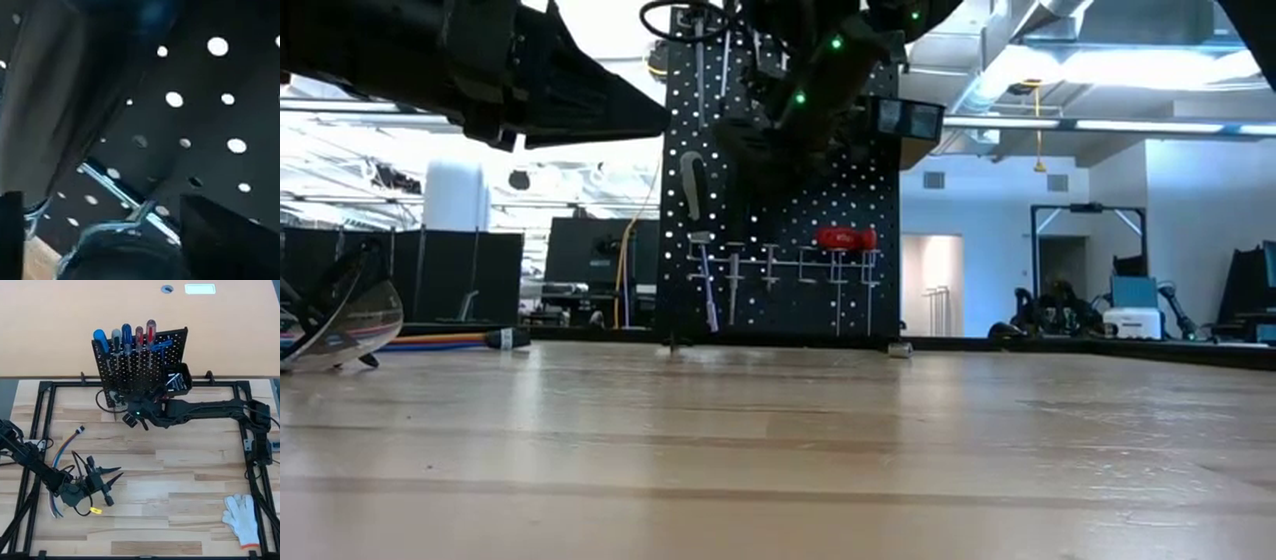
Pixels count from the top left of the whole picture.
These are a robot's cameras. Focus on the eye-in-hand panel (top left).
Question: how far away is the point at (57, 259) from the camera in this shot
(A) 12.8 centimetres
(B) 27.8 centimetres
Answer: B

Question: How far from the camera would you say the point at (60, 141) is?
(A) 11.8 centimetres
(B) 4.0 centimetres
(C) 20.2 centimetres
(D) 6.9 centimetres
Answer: A

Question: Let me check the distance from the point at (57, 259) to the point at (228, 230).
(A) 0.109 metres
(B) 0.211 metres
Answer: B

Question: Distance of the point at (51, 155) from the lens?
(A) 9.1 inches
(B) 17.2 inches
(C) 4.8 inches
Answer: C

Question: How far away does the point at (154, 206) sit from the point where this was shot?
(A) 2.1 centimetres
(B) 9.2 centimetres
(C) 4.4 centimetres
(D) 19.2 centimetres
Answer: D

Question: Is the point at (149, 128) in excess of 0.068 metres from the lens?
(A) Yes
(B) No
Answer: A

